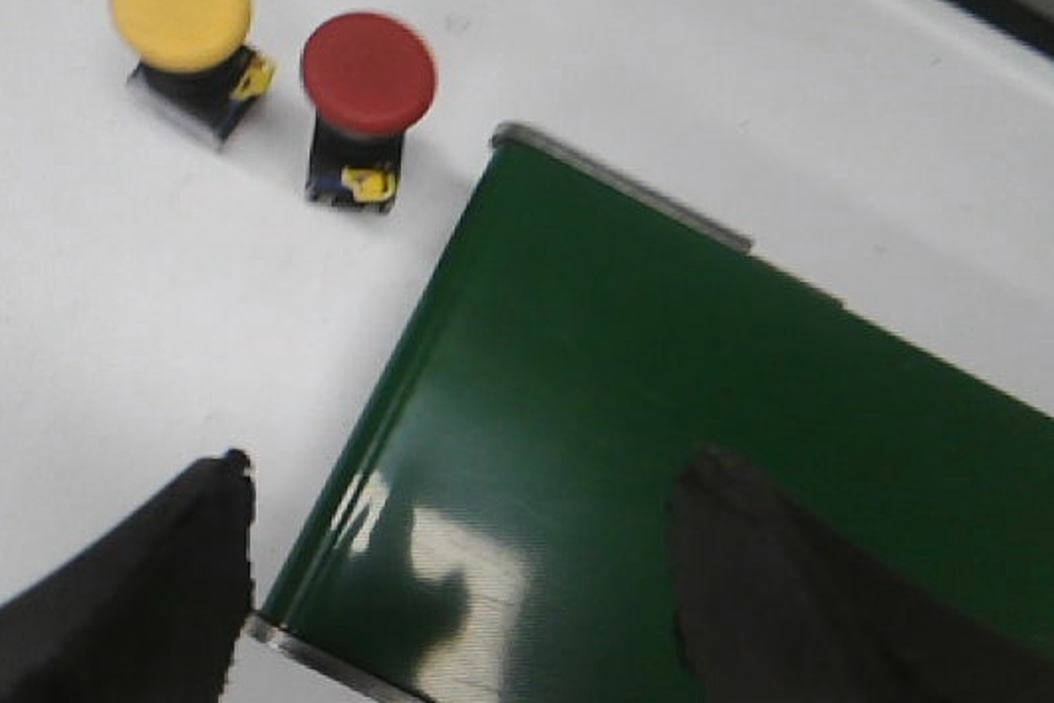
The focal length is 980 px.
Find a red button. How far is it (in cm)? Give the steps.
Pixel: (368, 66)
Opposite edges: (302, 73), (435, 73)
Size in the image = 435 - 302 = 133 px
Physical size ~ 3.7 cm
Distance from the camera = focal length * physical size / size in the image = 980 * 3.7 / 133 = 27.3 cm
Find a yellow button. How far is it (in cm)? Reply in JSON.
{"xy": [181, 6], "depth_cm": 27.1}
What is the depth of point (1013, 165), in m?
0.397
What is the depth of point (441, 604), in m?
0.251
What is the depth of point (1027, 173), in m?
0.397
